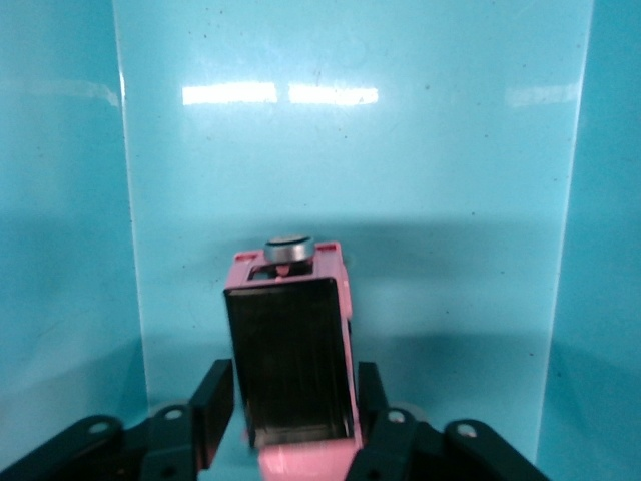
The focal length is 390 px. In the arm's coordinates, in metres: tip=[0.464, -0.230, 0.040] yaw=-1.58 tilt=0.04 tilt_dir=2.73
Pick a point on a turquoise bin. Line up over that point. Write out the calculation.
Turquoise bin: pixel (453, 139)
Going straight down, the gripper lands at: (297, 383)
Error right in the picture ≈ 0.075 m
Error up in the picture ≈ 0.104 m
Picture right, in the arm's axes = (cos(yaw), sin(yaw)) = (cos(-1.58), sin(-1.58)) = (-0.009, -1.000)
Picture up, in the arm's axes = (-sin(yaw), cos(yaw)) = (1.000, -0.009)
Move = error right × picture right + error up × picture up = 0.075 × (-0.009, -1.000) + 0.104 × (1.000, -0.009) = (0.103, -0.076) m
Goal = tip + move = (0.464, -0.230) + (0.103, -0.076) = (0.567, -0.306) m
Length of the move = √(0.103² + (-0.076)²) = 0.128 m
Lined up before the move (within 0.02 m)? 0.128 ≥ 0.02, so no
